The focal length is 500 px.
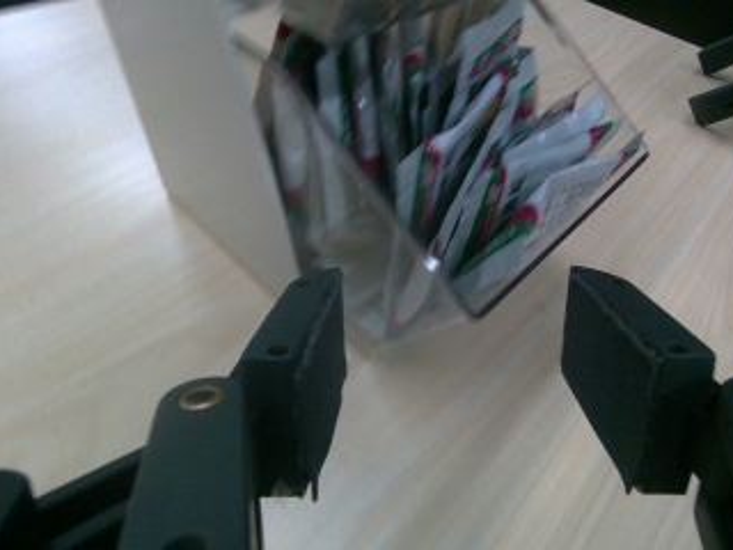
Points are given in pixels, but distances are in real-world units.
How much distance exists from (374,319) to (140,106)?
0.485 feet

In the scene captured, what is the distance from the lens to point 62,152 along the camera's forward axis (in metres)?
0.300

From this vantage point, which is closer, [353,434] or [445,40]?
[445,40]

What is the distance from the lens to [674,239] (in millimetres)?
279

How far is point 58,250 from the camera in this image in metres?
0.253

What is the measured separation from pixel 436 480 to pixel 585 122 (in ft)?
0.501

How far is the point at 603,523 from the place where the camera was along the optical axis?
0.595 feet

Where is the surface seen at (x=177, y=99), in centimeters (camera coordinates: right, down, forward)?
(-7.4, -6.9, 20.2)

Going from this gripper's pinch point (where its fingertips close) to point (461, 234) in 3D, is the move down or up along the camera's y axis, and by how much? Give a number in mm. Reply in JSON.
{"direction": "up", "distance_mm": 20}

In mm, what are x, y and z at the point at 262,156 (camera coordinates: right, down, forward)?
(-35, -40, 173)

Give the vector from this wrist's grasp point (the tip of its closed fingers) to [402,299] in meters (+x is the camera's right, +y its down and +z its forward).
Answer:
(-0.007, 0.001, 0.060)

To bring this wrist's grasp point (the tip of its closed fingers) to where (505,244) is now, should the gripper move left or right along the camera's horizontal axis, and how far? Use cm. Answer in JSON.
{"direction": "right", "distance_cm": 2.4}

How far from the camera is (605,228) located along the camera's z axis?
28.4 centimetres

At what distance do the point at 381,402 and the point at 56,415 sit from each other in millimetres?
126

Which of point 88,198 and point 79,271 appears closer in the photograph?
point 79,271

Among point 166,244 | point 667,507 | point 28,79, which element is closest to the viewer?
point 667,507

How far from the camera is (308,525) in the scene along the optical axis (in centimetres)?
17.8

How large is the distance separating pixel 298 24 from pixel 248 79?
0.100ft

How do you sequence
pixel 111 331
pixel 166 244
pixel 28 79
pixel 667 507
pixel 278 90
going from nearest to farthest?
pixel 278 90 → pixel 667 507 → pixel 111 331 → pixel 166 244 → pixel 28 79

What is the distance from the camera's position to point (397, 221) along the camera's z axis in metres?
0.145

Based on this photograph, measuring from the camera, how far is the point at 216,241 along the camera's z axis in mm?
261

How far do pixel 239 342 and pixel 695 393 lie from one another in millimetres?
188

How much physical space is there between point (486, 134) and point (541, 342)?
114 mm

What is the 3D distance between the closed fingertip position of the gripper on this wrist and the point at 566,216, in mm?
80

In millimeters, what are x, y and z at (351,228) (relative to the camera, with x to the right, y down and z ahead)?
(-5, -18, 187)

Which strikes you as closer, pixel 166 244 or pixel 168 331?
pixel 168 331

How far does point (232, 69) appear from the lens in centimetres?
15.6
